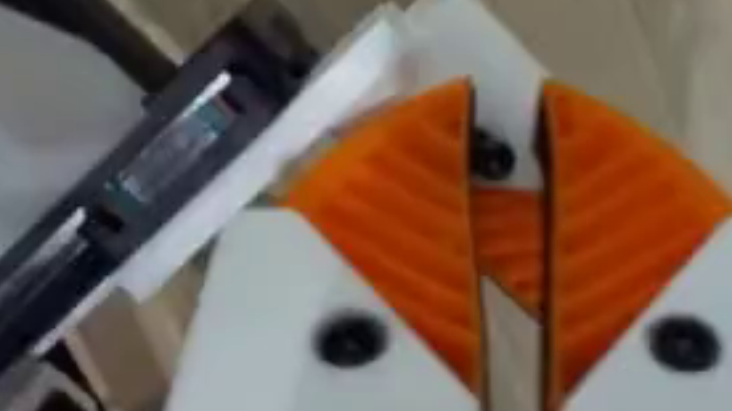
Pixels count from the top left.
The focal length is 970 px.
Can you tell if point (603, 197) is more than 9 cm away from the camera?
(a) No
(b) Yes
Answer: b
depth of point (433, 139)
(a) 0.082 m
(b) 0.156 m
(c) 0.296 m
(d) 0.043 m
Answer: b
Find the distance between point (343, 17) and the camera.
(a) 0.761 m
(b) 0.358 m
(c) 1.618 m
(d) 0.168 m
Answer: b
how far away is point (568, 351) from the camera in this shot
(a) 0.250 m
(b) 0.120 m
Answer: b
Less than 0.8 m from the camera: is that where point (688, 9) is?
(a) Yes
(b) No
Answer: a
